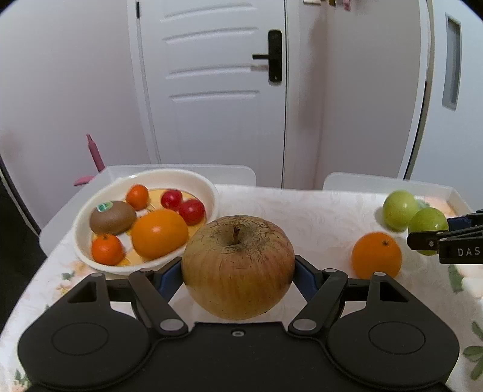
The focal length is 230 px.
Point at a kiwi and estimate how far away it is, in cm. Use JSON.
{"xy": [113, 218], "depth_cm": 24.8}
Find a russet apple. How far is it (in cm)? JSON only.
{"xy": [238, 267], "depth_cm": 11.1}
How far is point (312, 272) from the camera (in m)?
0.11
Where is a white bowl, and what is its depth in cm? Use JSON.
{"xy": [151, 179], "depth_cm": 34.0}
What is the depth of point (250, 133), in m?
1.17
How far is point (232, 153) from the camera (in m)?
1.26
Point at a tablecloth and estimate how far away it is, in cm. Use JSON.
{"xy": [302, 211], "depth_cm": 30.0}
